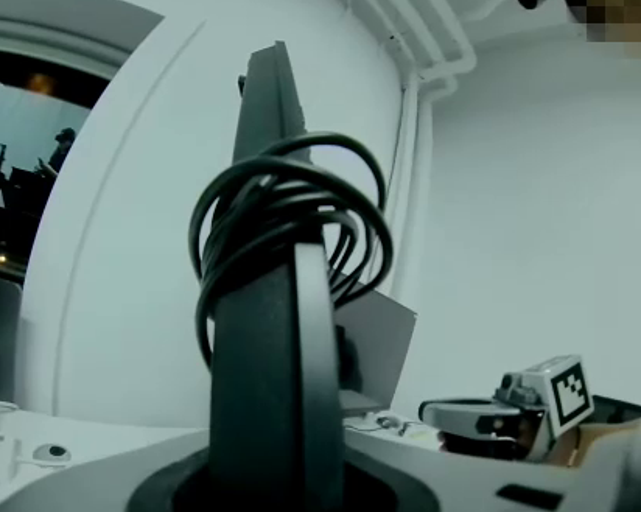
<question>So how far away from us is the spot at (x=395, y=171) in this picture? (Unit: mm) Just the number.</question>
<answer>1201</answer>
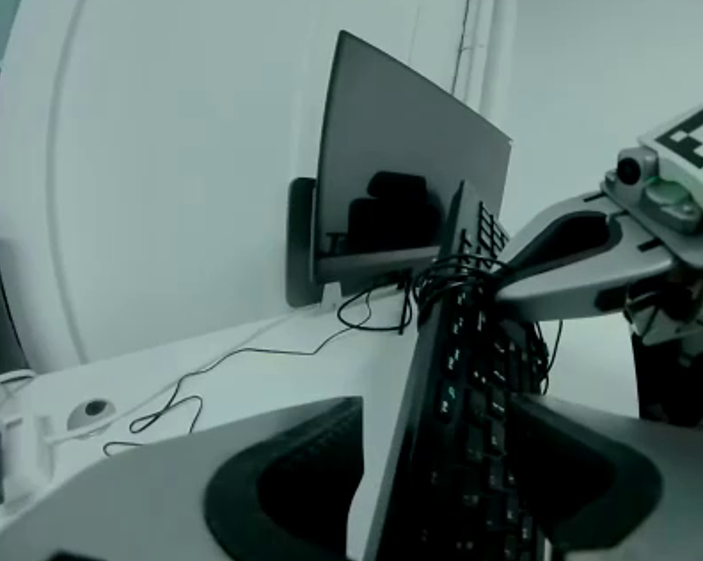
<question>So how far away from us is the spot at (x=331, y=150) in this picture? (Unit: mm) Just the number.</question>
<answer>355</answer>
